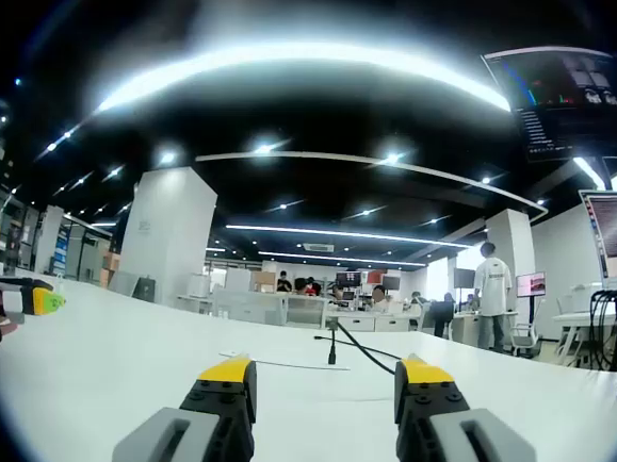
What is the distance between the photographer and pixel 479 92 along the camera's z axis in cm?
120.0

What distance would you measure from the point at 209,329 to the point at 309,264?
5.044 metres

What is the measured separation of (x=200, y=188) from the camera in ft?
10.542

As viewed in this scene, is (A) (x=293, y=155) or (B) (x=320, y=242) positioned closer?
(A) (x=293, y=155)

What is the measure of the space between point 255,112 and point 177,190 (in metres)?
1.477

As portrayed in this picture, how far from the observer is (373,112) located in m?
2.286

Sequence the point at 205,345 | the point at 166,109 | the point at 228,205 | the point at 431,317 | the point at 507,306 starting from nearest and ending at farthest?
the point at 205,345
the point at 431,317
the point at 166,109
the point at 507,306
the point at 228,205

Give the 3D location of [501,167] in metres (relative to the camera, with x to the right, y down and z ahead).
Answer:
(2.930, -1.090, 2.428)

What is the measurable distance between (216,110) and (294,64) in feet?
3.842

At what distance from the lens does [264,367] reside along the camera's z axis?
0.391 meters

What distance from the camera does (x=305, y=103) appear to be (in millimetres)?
2302

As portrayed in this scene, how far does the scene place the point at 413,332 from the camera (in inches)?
37.61

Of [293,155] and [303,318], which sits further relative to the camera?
[293,155]

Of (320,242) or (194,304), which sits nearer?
(194,304)

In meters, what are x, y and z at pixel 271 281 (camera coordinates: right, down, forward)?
(-0.545, 0.725, 3.170)

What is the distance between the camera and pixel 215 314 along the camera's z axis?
3.591 ft

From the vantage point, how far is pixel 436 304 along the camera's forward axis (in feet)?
6.581

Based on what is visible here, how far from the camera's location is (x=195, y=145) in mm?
3006

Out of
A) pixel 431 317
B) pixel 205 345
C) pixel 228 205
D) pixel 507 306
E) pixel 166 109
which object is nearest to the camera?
pixel 205 345

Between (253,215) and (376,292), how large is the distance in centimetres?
346.8

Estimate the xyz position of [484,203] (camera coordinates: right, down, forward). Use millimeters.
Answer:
(3356, -624, 3355)

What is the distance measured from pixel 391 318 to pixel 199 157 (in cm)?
332.6

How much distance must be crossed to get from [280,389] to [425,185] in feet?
12.790
